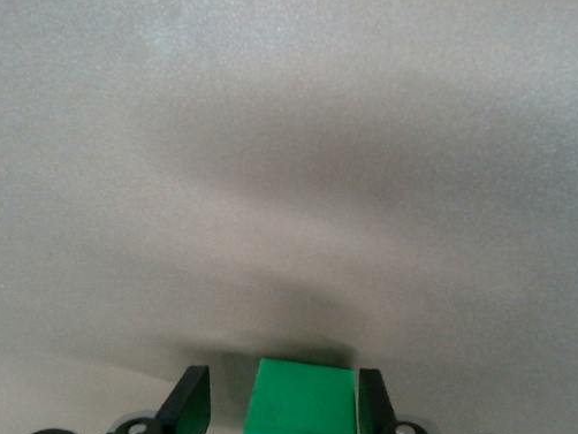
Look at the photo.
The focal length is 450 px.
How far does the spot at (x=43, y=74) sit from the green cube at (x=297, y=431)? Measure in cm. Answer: roughly 12.7 cm
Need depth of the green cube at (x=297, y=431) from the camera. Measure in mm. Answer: roughly 126 mm
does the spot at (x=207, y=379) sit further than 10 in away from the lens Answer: no
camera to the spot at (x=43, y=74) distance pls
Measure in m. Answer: roughly 0.134 m
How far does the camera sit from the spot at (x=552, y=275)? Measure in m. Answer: roughly 0.134 m
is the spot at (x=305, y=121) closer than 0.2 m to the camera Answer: yes
